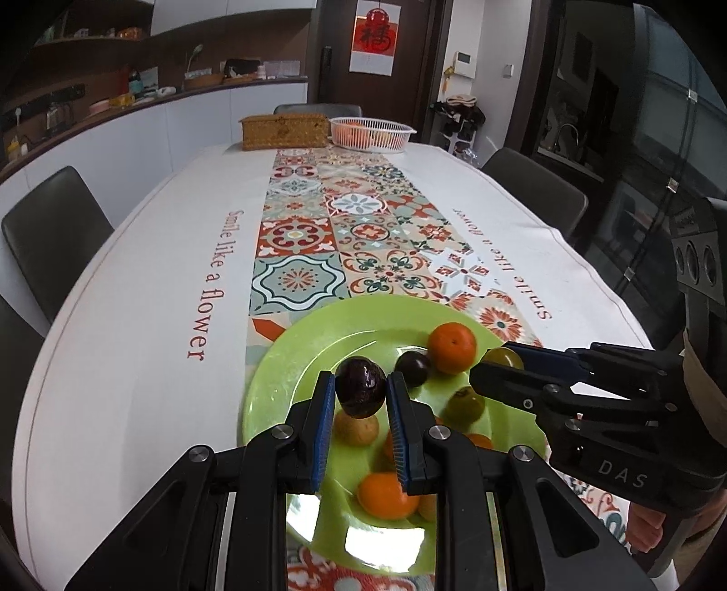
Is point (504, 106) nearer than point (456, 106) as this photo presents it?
Yes

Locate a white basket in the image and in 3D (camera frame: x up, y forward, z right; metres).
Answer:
(371, 133), at (0.500, 0.685, 0.033)

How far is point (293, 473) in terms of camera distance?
6.7 centimetres

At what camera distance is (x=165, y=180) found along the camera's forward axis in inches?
20.08

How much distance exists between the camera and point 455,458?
2.54 inches

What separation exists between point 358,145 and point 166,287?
2.198ft

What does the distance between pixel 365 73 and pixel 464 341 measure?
88.43 inches

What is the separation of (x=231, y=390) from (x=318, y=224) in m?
0.259

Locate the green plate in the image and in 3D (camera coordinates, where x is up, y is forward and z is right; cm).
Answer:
(291,364), at (-4.0, 19.5, -4.9)

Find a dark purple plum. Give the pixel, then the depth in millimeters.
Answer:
[361,387], 115 millimeters

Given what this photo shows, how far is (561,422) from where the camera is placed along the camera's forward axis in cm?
7.8

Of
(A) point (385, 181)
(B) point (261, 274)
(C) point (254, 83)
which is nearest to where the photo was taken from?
(B) point (261, 274)

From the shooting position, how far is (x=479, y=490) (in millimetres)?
53

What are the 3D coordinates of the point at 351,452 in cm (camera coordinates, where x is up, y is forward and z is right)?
(-9.3, 16.5, -0.6)

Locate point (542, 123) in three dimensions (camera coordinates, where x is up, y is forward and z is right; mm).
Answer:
(1202, 1227, 1185)

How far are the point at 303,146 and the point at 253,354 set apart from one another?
70.4cm

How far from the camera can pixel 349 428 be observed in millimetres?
157

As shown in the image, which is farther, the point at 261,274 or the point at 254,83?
the point at 254,83

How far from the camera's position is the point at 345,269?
30.7 cm

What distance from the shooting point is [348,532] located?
0.120m
